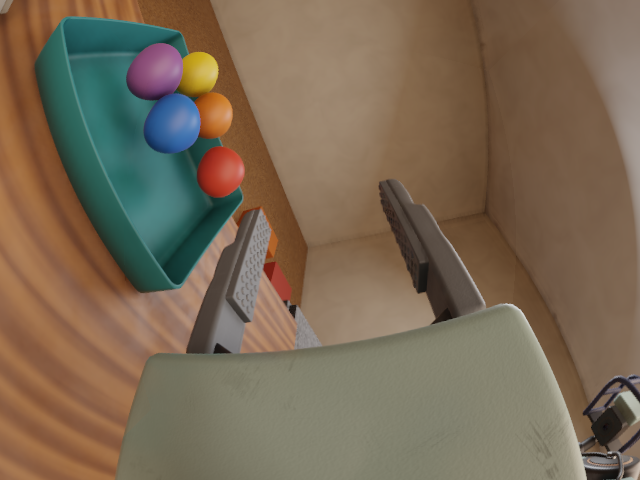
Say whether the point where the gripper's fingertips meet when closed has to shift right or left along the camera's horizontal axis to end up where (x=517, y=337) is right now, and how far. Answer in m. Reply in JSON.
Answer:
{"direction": "right", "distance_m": 0.033}

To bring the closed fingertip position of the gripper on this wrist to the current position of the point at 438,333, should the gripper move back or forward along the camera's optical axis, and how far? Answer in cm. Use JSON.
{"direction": "back", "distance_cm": 9.6}

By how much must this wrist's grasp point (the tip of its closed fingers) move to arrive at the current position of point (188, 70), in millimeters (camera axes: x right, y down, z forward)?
(-111, -122, 22)

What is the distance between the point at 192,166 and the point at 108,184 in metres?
0.163

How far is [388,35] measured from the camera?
1867 millimetres

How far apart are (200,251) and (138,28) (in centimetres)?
21.8

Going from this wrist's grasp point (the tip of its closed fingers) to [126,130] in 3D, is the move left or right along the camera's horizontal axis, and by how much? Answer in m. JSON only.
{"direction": "left", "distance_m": 0.177}

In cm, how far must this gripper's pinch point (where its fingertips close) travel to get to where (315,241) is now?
346.1

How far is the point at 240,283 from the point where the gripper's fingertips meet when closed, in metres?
0.066

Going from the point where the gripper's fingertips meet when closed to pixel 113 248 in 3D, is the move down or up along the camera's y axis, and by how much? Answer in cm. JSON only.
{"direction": "down", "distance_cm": 2.7}

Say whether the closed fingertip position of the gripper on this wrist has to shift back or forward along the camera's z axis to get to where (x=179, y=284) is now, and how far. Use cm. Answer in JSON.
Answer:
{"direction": "forward", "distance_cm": 2.6}

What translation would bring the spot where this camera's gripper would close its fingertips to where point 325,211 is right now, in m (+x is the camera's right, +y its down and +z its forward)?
(0.071, -0.354, 3.134)

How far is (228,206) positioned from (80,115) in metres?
0.196

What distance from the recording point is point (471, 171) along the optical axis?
2743 millimetres

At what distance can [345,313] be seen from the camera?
2588 mm

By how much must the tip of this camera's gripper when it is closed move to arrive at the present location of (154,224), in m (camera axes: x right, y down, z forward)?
(-0.153, 0.007, 0.061)

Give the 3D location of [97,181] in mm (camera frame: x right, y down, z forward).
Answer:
(-138, -36, 108)

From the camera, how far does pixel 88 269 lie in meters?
0.122

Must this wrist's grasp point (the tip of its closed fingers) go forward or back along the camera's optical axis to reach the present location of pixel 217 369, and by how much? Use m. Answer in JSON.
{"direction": "back", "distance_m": 0.092}

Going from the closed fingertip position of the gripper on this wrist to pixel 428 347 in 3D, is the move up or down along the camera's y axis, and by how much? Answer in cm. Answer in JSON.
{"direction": "down", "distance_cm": 3.9}
